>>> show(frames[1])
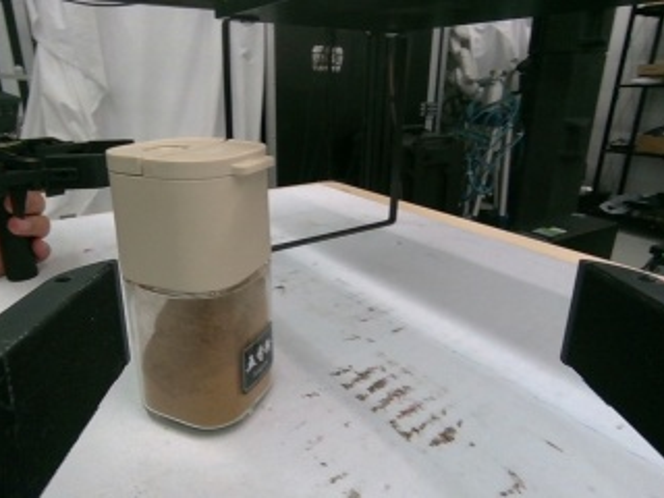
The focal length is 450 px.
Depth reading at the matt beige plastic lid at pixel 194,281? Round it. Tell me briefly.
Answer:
I'd say 0.2 m.
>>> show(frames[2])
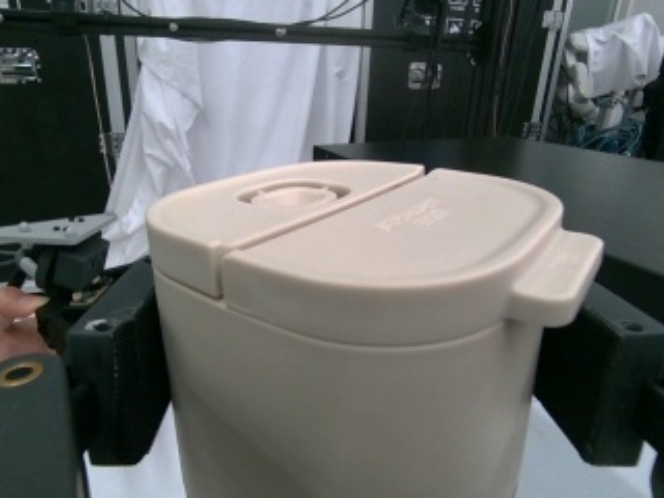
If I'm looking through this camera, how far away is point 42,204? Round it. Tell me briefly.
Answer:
Approximately 1.5 m.
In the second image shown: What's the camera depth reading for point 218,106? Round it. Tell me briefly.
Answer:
Somewhere near 1.7 m.
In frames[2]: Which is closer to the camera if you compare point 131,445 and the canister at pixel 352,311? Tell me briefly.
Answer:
Should be the canister at pixel 352,311.
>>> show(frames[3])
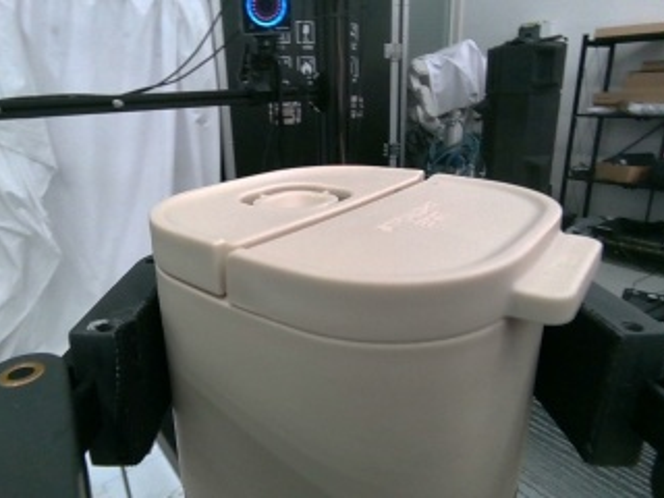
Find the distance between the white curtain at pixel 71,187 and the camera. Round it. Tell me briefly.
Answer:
Approximately 1.6 m.
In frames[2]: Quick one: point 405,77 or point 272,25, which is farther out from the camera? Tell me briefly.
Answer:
I think point 405,77.
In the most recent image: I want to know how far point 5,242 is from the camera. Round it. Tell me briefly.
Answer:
It's 1.4 m away.
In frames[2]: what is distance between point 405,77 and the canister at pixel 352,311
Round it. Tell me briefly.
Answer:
The distance is about 2.0 m.
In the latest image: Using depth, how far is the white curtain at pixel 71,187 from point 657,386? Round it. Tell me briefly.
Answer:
That's roughly 1.8 m.
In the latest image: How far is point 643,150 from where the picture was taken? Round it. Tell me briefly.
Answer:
Somewhere near 2.7 m.
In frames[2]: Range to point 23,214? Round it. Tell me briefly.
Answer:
1.5 m.
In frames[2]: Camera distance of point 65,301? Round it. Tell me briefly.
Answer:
0.3 m.
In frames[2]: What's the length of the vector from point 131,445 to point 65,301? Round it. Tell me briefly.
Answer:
approx 0.3 m
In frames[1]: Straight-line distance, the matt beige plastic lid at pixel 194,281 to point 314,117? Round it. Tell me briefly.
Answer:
Straight line: 2.0 m.
